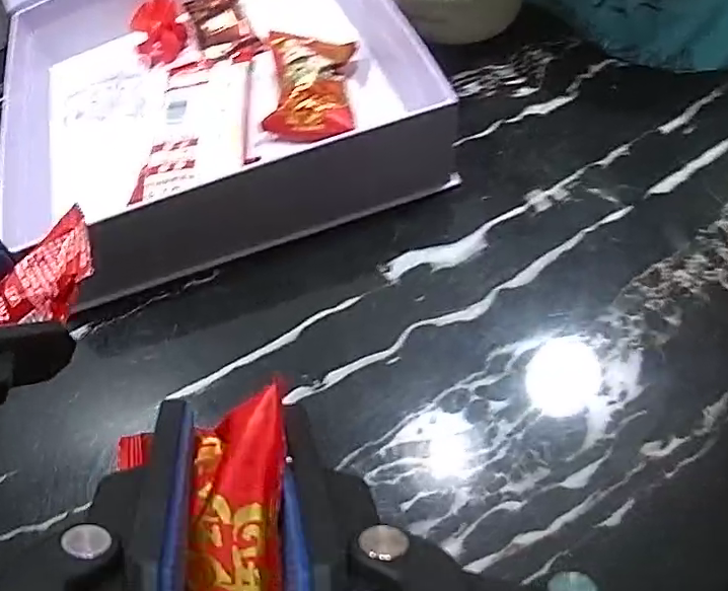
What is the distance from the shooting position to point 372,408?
26.7cm

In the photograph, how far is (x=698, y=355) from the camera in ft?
0.869

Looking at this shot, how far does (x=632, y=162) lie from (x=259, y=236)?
20.8 cm

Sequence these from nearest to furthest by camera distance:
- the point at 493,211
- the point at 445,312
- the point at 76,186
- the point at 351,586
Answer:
the point at 351,586
the point at 445,312
the point at 493,211
the point at 76,186

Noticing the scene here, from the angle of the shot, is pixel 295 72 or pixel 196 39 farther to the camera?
pixel 196 39

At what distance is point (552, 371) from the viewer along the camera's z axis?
0.268m

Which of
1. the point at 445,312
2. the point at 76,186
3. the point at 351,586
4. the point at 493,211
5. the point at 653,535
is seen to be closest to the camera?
the point at 351,586

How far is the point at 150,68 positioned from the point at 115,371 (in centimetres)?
21.5

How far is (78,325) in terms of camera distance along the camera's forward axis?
0.297 metres

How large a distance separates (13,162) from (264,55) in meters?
0.173

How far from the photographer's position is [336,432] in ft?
0.865

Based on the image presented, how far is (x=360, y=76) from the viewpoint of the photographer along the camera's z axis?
0.358 metres

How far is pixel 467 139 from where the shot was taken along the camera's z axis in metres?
0.334

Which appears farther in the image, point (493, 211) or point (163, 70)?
point (163, 70)

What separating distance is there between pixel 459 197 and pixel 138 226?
6.31 inches

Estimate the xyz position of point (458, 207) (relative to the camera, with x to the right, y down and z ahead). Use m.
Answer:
(0.049, -0.044, 0.313)

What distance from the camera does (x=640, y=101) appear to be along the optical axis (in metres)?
0.339

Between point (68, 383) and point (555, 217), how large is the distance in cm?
25.8

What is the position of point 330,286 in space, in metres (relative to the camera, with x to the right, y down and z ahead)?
(-0.016, -0.004, 0.297)

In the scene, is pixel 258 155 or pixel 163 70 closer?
pixel 258 155

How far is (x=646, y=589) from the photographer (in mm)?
220

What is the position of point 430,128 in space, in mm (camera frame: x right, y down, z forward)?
(32, -75, 276)

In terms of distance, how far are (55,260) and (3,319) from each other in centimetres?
2.3
